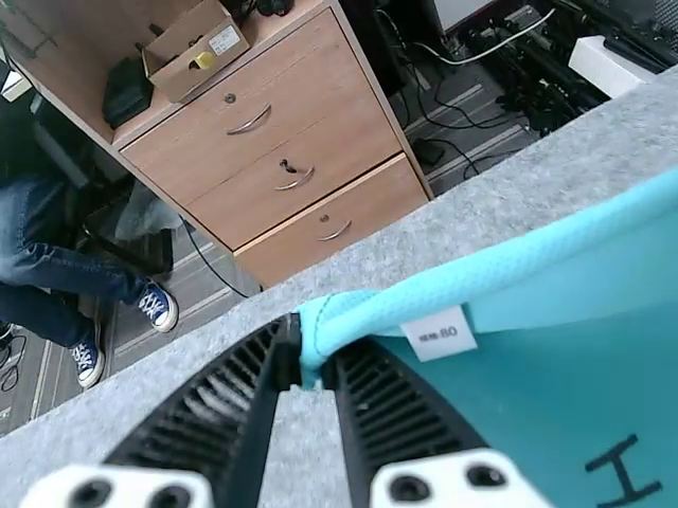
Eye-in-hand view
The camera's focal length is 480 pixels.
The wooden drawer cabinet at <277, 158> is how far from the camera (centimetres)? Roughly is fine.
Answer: 108cm
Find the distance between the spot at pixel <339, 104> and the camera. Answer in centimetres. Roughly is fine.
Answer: 101cm
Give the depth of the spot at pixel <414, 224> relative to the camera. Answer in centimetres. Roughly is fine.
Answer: 32cm
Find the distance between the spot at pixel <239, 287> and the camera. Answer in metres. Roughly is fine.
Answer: 1.52m
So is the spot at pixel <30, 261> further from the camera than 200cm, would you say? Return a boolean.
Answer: False
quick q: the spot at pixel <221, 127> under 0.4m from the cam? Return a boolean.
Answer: False
